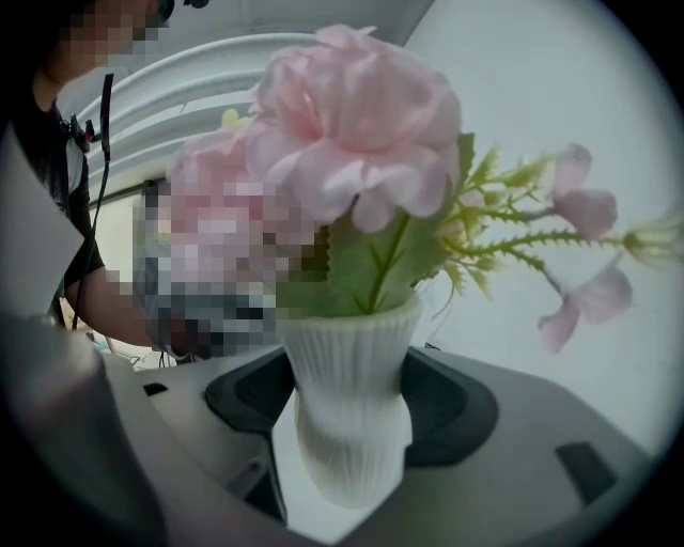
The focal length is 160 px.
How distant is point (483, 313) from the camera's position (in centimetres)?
36.6

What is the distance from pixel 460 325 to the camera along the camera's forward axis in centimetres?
44.1

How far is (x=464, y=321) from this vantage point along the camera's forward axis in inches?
16.82

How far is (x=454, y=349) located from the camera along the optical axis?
0.451 m

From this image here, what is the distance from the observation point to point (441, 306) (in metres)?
0.495
